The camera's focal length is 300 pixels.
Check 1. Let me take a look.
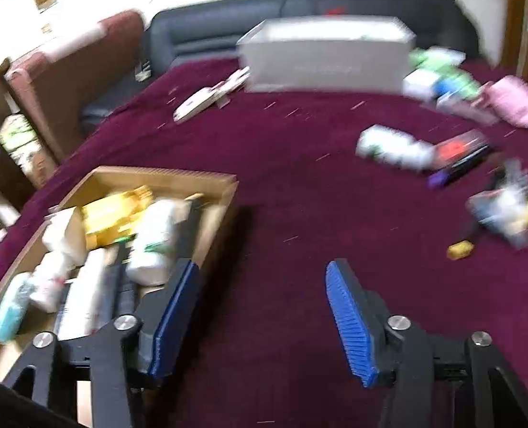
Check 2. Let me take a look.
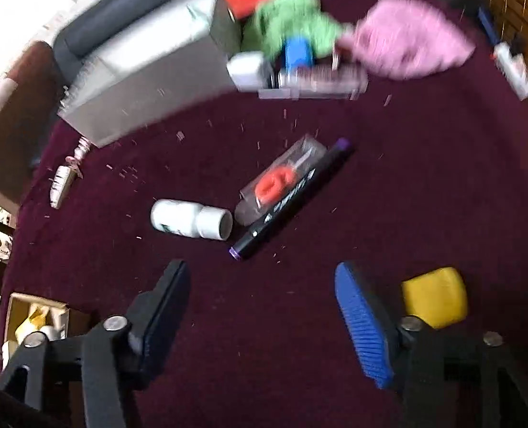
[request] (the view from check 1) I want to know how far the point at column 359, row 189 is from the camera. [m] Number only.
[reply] 0.296
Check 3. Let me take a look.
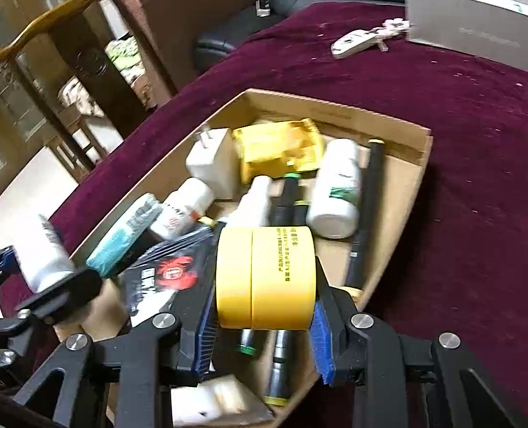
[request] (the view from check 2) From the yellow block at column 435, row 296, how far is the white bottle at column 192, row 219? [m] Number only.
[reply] 0.210
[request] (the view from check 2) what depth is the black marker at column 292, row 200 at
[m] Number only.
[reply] 0.256
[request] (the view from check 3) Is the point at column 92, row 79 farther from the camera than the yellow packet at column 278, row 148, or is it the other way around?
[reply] point at column 92, row 79
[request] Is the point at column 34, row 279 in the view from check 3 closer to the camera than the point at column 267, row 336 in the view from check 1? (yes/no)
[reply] Yes.
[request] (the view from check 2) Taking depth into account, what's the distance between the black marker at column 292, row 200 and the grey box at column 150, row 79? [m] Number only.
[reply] 0.245
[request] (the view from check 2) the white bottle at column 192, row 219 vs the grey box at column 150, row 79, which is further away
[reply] grey box
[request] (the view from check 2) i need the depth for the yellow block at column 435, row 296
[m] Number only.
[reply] 0.162
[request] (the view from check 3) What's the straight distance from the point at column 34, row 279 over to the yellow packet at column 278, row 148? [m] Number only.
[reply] 0.207
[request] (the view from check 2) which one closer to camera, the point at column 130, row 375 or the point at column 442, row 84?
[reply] point at column 130, row 375
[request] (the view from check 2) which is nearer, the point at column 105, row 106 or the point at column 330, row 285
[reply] point at column 330, row 285
